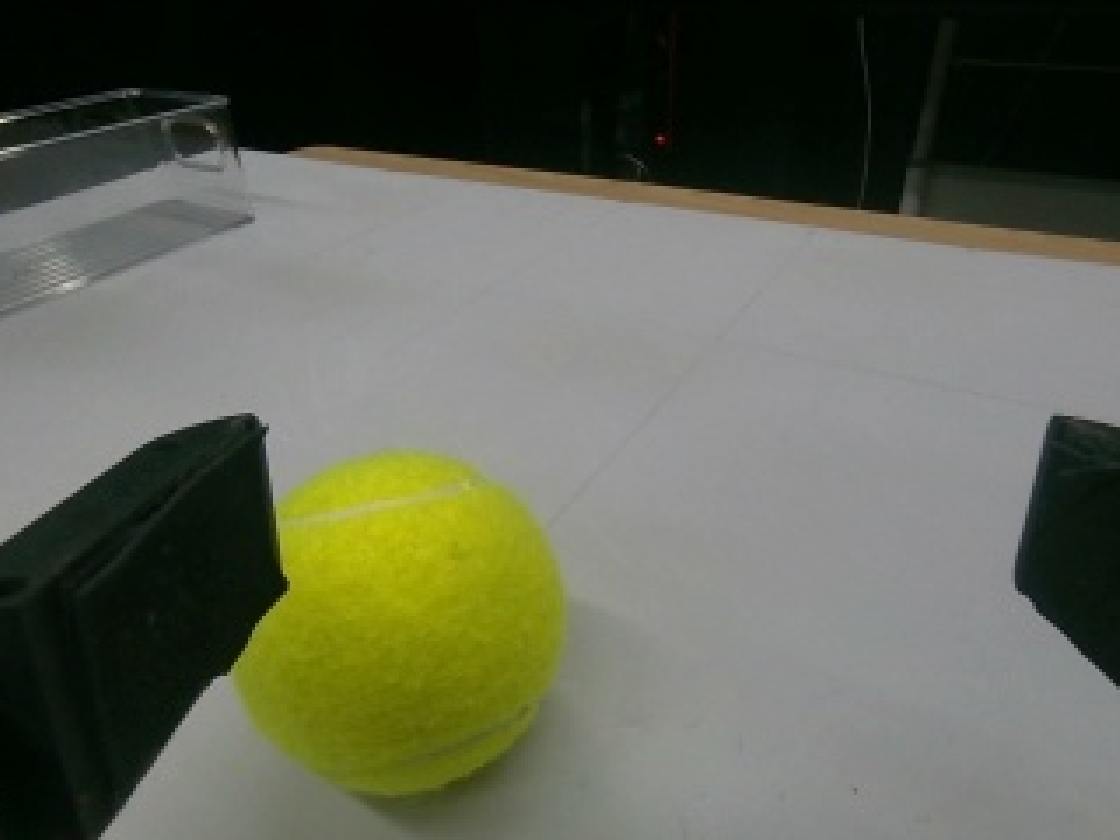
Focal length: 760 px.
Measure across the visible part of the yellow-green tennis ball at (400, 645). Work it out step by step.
Actual span ≈ 6.1 cm
Edge pixels: (363, 788), (450, 460)
Apparent span = √((450 − 363)² + (788 − 460)²) = 339 px
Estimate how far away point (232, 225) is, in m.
0.46
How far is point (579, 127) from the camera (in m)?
1.50
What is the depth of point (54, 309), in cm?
37.3
